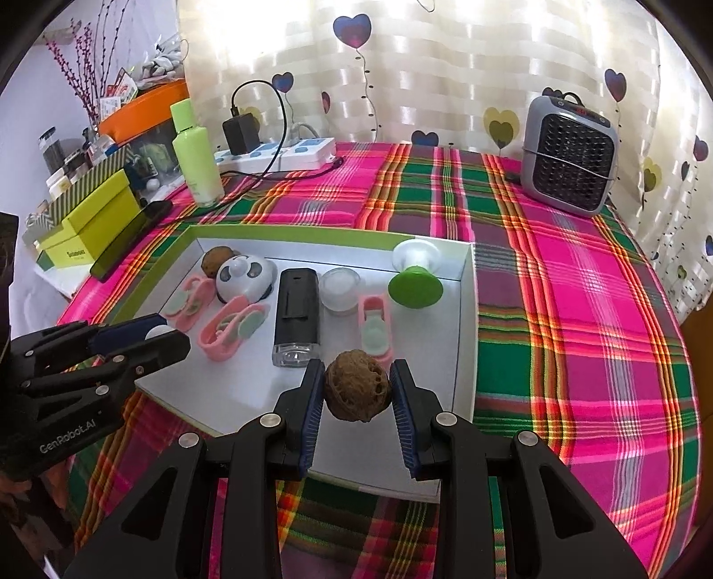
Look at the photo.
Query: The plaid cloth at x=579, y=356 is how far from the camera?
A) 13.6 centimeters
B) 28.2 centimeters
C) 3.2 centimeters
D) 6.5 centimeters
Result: A) 13.6 centimeters
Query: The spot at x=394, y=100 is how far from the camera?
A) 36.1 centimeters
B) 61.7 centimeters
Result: A) 36.1 centimeters
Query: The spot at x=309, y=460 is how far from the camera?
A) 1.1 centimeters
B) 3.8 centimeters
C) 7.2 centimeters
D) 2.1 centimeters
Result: C) 7.2 centimeters
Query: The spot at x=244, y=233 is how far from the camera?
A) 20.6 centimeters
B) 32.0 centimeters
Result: A) 20.6 centimeters
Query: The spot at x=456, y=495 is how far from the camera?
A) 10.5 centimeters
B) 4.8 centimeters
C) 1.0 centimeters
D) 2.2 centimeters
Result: B) 4.8 centimeters
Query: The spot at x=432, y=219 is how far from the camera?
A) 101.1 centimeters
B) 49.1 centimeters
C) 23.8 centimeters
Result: C) 23.8 centimeters
